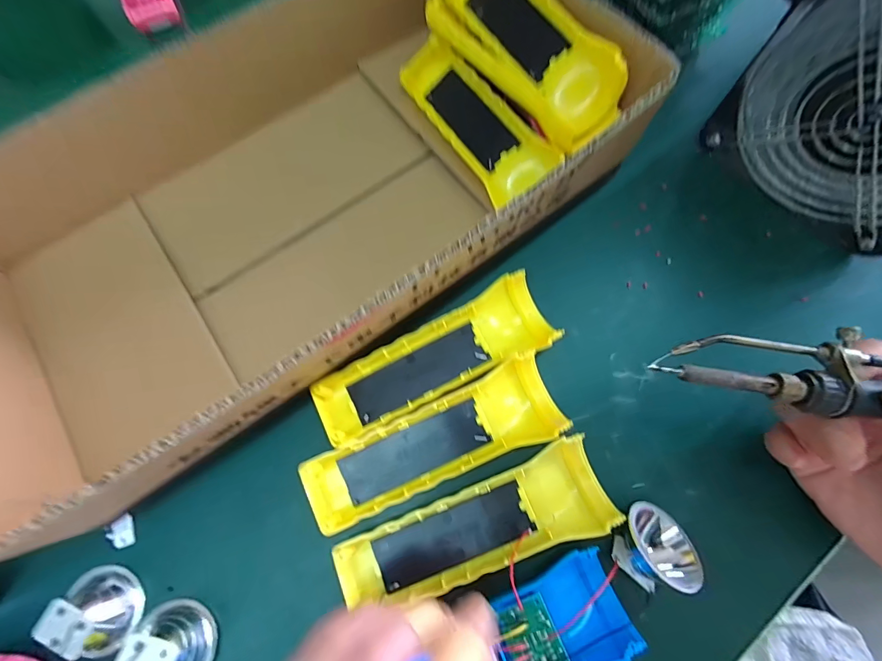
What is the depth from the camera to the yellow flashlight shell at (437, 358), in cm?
25.4
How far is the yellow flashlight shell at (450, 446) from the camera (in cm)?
24.2
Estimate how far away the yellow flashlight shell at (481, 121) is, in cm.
29.0
